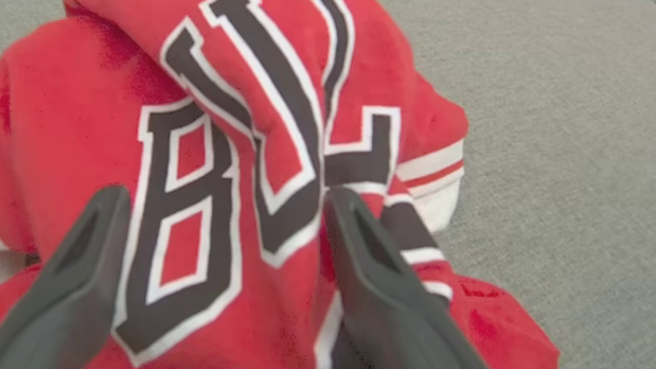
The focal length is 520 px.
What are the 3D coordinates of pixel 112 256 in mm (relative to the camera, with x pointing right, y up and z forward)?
(-37, -12, 85)

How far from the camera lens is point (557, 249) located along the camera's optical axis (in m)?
0.25

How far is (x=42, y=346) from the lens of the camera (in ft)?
0.21

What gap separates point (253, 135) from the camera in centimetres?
10.0

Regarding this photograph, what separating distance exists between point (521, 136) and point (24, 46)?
250mm

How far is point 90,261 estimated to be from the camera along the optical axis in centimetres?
7.9

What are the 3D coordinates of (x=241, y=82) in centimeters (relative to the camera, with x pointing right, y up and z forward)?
(-1.7, 2.0, 10.0)

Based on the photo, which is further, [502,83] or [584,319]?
[502,83]

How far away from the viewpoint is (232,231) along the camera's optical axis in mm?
99

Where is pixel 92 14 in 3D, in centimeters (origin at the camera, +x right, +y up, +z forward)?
(-6.6, 4.8, 13.6)

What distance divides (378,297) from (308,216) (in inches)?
0.81

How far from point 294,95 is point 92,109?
0.05 m

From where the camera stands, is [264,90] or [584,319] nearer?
[264,90]

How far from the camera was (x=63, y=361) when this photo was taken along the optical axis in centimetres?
6.8

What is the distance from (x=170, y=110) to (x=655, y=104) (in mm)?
356

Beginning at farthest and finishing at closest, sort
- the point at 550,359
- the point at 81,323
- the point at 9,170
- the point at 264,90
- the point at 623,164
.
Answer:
the point at 623,164, the point at 550,359, the point at 9,170, the point at 264,90, the point at 81,323

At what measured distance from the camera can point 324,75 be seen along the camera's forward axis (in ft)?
0.36

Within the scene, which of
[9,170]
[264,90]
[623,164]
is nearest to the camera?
[264,90]

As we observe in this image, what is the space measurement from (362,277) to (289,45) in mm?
50

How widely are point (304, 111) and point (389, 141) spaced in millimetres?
27

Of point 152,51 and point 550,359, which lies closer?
point 152,51

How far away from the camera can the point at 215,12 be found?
0.360ft

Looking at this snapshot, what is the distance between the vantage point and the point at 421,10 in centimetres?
36.3
